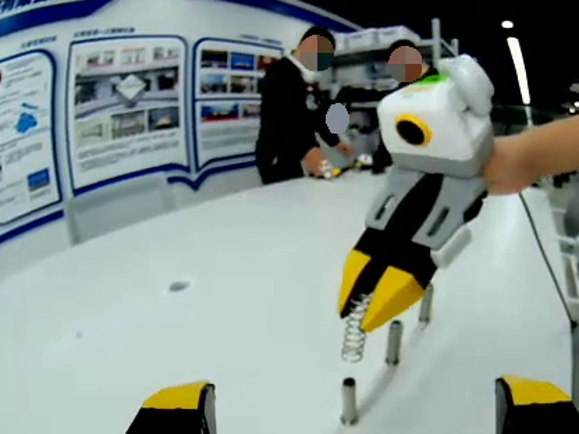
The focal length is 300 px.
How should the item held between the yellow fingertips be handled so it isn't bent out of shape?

Grip it gently near one end and keep it upright, without squeezing it too hard.

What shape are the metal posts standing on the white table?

They are slim, upright cylinders.

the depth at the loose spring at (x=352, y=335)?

18.6 cm

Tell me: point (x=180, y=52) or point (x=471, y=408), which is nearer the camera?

point (x=471, y=408)

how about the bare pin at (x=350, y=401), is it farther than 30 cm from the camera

nope

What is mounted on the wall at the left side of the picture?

Display panels with printed text and pictures are on the wall.

